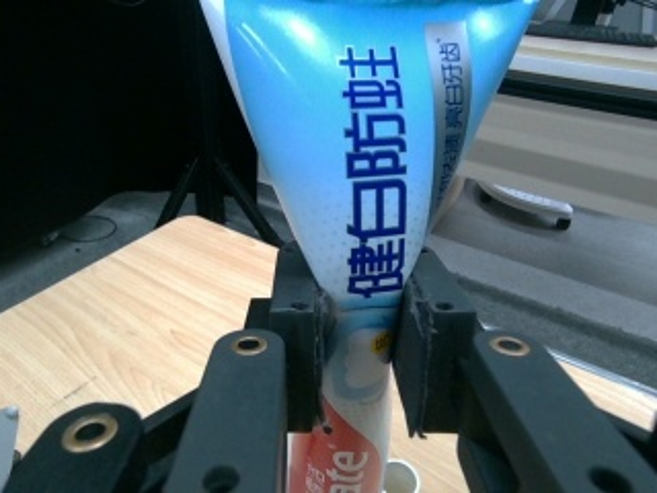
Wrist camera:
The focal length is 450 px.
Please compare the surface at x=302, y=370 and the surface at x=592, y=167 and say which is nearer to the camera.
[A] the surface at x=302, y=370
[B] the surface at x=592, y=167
[A]
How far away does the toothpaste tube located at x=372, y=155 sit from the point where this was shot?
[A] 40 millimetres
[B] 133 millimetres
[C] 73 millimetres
[C]
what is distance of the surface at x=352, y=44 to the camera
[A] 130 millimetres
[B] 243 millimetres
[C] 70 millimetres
[C]
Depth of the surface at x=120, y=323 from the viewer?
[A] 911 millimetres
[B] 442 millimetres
[B]
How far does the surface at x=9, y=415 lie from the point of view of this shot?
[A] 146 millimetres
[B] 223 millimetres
[B]
